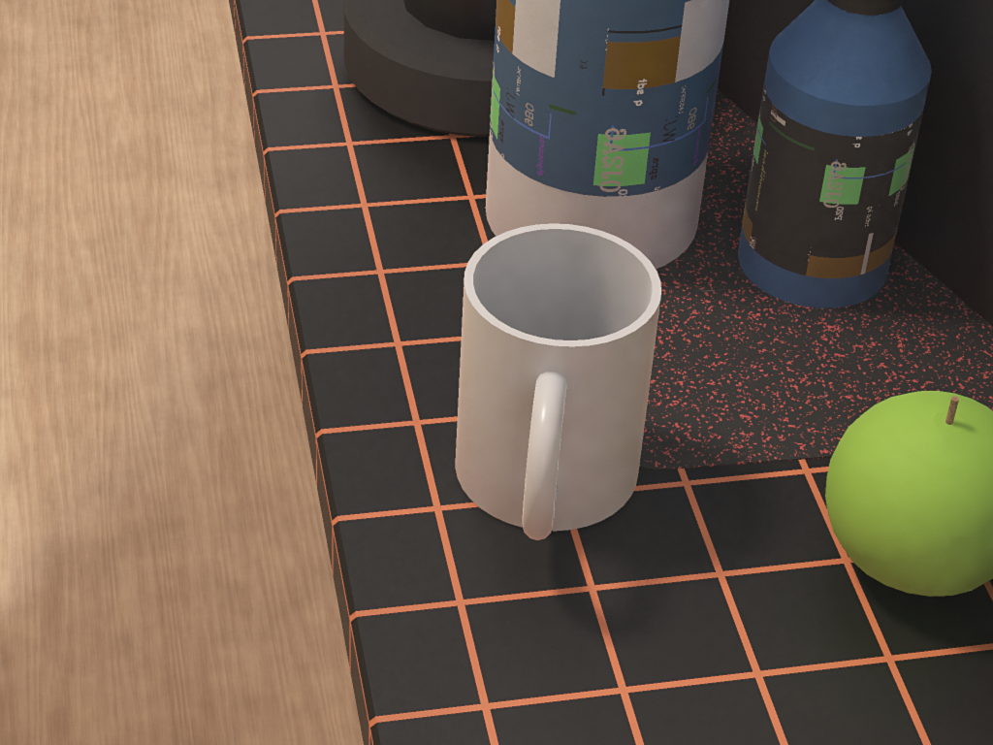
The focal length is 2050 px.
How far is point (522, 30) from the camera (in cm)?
76.1
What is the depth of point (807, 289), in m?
0.80
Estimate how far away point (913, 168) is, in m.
0.82
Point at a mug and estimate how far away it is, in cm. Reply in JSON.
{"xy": [555, 375], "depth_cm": 65.8}
